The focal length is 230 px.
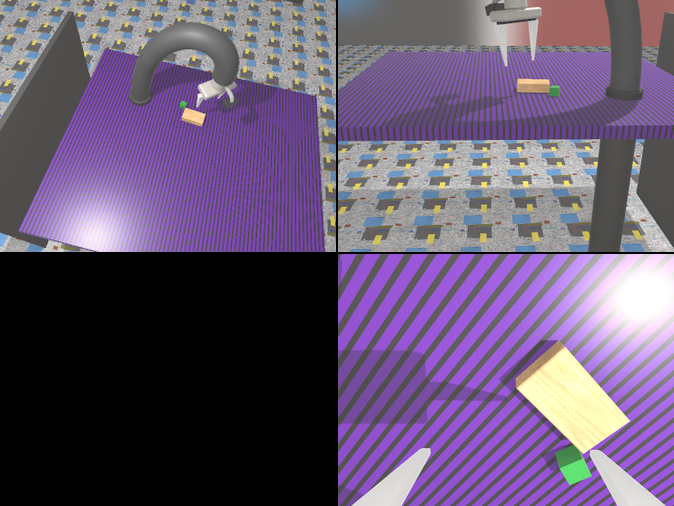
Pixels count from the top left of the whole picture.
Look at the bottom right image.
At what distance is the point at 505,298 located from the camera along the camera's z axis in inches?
6.84

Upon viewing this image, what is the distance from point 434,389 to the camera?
7.89 inches

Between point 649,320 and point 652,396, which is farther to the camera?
point 652,396

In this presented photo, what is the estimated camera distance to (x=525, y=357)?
0.190 meters

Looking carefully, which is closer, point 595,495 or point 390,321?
point 390,321

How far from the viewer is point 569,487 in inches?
9.39

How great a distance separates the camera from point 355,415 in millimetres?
209

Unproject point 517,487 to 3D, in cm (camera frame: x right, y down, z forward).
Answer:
(1.2, 11.0, 23.9)

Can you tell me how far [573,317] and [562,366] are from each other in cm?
4.1

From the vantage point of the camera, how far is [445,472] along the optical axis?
0.232 metres

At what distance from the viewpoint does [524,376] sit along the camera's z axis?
18.0 centimetres

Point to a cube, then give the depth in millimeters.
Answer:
(572, 464), 202 millimeters

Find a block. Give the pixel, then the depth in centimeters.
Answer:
[570,398], 17.7 centimeters

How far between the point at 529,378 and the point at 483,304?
0.065 m

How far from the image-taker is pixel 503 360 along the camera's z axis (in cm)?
19.1

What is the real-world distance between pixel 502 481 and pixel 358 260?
22.3 cm

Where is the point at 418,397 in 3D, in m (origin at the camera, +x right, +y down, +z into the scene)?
(-0.076, 0.015, 0.203)

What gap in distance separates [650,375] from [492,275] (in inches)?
5.94

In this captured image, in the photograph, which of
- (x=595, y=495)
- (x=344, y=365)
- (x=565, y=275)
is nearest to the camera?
(x=565, y=275)
